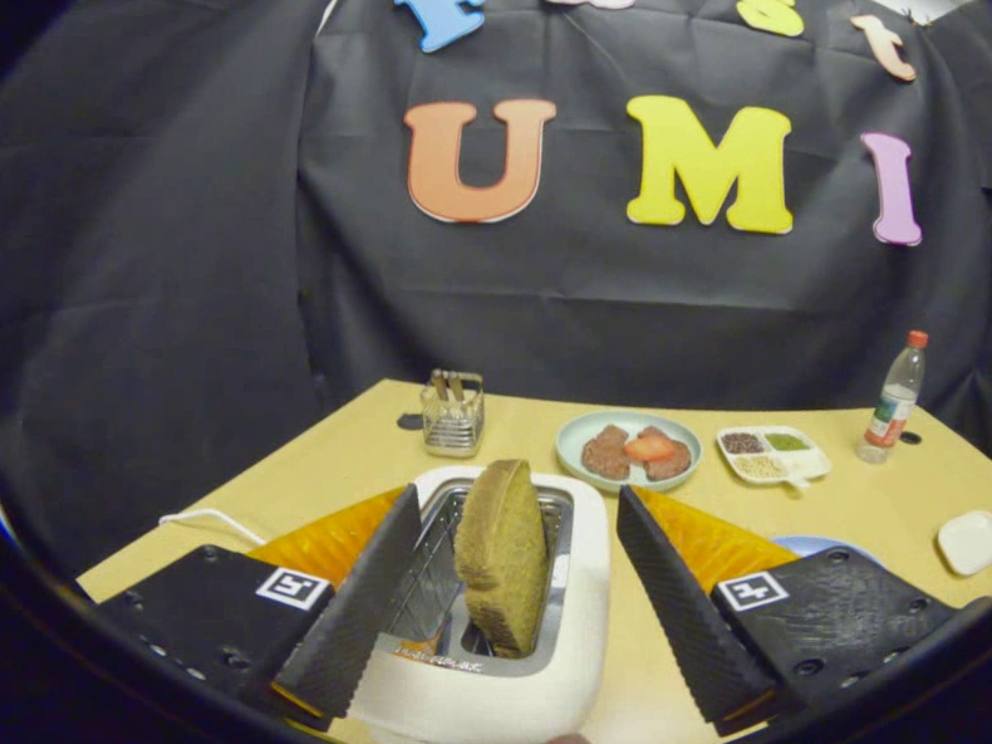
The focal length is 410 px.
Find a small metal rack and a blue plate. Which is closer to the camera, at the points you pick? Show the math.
Small metal rack: at (453, 412), depth ≈ 49.9 cm
Blue plate: at (816, 543), depth ≈ 24.9 cm
Compare the depths: 24.9 < 49.9
Answer: blue plate
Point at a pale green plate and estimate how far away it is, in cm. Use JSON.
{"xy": [628, 432], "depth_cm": 57.3}
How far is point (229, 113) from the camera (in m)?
0.528
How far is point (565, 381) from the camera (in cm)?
82.4
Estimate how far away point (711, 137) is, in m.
0.697
